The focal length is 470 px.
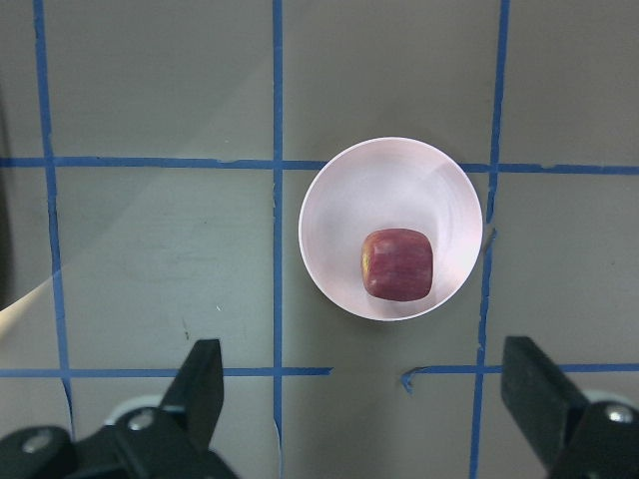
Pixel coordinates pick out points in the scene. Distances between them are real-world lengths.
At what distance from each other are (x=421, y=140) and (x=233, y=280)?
0.257 meters

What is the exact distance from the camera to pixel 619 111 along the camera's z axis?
516 millimetres

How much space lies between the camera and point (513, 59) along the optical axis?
1.641ft

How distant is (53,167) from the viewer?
0.485m

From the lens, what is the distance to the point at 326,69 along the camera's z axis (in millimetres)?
489

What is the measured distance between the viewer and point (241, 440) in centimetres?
54.3

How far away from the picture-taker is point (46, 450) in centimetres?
9.0

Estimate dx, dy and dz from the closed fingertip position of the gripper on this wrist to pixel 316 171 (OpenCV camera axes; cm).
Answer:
(-2.4, -11.1, 34.5)

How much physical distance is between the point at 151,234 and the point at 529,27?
1.511 ft

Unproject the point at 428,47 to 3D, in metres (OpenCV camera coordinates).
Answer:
(0.107, -0.201, 0.493)

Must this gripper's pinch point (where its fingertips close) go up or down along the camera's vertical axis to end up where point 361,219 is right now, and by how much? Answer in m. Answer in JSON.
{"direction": "up", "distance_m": 0.059}

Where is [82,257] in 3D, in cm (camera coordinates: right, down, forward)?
(-26.3, 2.2, 50.0)

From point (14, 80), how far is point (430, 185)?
442 millimetres

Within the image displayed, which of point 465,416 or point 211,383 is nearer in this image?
point 211,383

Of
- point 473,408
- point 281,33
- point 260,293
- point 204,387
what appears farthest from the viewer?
point 473,408

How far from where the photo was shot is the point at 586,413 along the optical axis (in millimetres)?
105

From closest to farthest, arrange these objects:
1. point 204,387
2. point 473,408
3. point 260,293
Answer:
1. point 204,387
2. point 260,293
3. point 473,408

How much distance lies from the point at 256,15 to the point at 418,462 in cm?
53.8

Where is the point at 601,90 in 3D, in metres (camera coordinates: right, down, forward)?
(0.301, -0.162, 0.511)

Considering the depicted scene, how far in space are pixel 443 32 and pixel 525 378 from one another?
1.474 feet

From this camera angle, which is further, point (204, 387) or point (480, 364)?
point (480, 364)

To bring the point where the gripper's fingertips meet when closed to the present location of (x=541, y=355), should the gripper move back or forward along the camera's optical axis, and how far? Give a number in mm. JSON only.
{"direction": "back", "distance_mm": 30}

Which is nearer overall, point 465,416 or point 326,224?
point 326,224

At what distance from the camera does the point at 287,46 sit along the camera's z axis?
1.585 feet

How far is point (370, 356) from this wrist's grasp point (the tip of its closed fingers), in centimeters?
39.3

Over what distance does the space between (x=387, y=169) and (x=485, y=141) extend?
0.113 metres

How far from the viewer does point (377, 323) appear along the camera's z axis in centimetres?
53.3
